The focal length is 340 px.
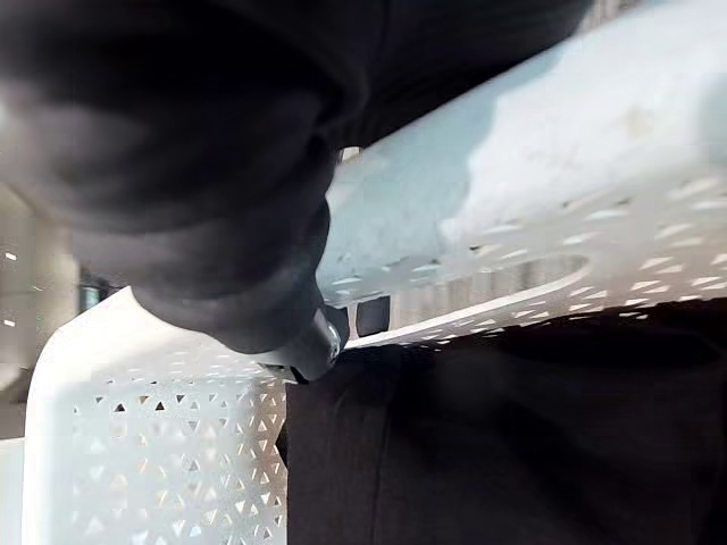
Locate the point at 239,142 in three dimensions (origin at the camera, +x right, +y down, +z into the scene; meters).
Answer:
(-0.014, -0.018, 0.043)

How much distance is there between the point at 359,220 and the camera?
0.257 feet

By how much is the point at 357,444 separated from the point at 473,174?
6.10 inches

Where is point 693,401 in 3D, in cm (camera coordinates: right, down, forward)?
(14.7, 5.0, 14.7)

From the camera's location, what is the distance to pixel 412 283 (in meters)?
0.091

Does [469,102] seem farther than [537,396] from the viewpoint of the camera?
No

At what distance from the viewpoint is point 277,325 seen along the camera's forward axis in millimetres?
72

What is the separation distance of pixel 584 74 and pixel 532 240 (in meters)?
0.031

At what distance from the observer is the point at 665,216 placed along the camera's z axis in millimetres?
67

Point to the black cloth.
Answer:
(511, 443)

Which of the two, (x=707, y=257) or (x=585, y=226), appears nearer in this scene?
(x=585, y=226)

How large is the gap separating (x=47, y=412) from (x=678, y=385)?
0.940 feet

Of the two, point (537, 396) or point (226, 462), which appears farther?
point (226, 462)

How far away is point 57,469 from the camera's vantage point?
157 millimetres

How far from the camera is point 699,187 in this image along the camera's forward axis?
0.057 metres

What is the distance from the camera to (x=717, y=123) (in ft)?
0.157

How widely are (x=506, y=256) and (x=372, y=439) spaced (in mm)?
131

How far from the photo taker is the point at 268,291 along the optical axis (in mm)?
63
